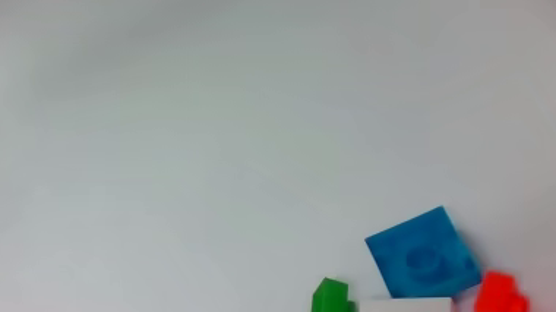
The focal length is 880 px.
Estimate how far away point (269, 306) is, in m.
0.351
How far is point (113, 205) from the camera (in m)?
0.426
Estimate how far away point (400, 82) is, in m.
0.393
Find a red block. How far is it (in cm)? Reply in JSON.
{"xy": [501, 308], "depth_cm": 29.7}
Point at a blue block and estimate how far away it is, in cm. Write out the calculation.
Pixel: (423, 258)
Endpoints: (383, 279), (463, 242)
Size in the image = √((463 - 383)² + (279 - 242)²) = 88 px
True size ≈ 3.1 cm
Depth = focal length · true size / size in the image = 880 · 3.1 / 88 = 31.0 cm
